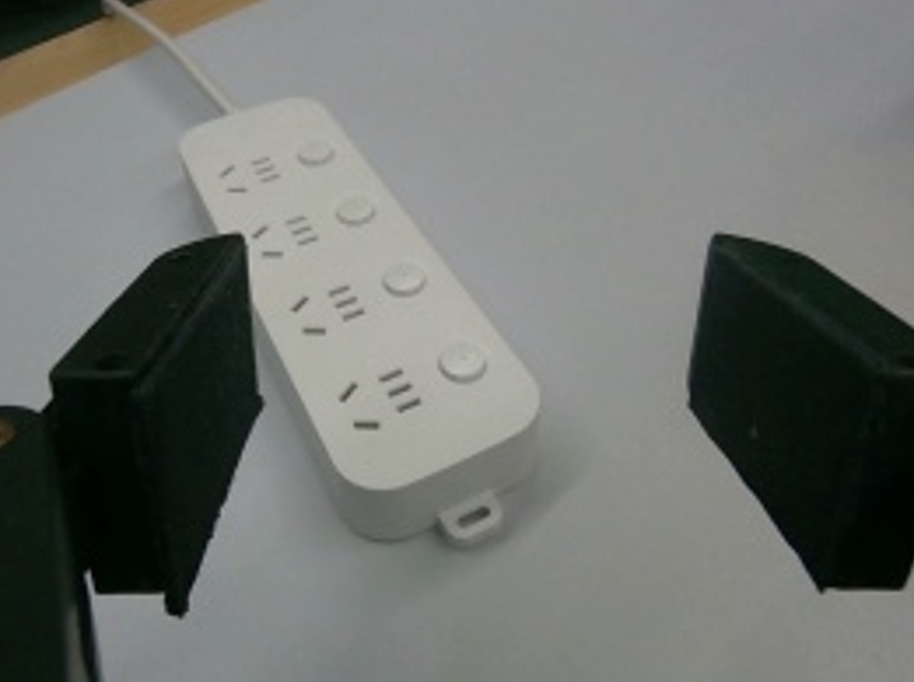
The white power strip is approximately 0.069 m in width.
